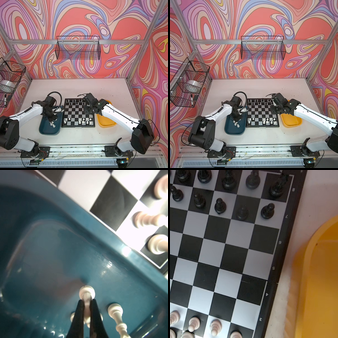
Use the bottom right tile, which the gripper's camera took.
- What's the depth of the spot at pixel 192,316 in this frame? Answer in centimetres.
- 19.4 centimeters.
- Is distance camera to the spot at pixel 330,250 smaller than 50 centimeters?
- Yes.
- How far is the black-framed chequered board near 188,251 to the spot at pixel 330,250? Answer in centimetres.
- 18.5 centimeters.
